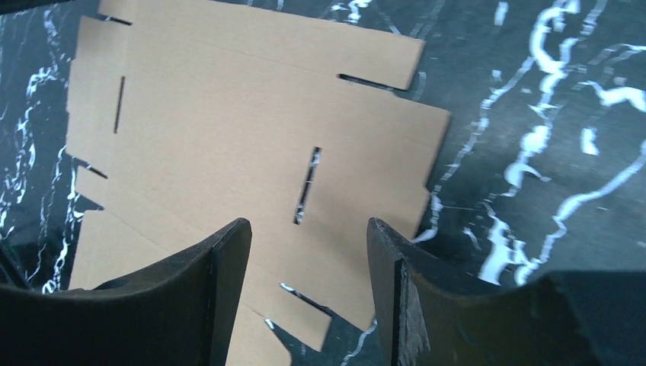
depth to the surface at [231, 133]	225 mm
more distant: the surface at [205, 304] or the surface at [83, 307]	the surface at [205, 304]
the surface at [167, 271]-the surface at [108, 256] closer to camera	the surface at [167, 271]
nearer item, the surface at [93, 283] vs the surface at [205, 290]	the surface at [205, 290]
